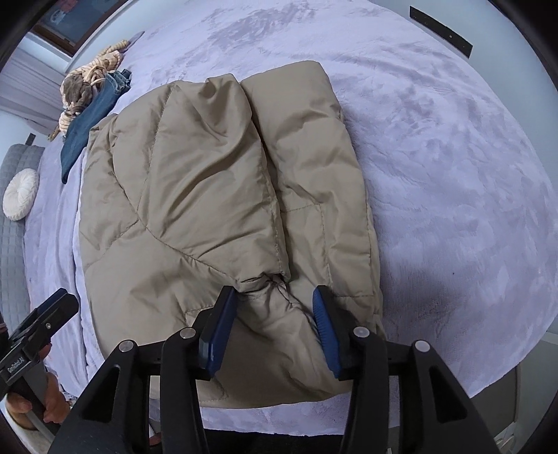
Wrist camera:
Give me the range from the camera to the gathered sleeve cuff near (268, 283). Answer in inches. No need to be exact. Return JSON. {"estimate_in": 5}
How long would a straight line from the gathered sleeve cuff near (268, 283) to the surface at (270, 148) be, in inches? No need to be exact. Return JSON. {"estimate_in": 4}
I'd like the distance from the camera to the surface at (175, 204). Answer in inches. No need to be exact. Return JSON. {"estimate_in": 5}
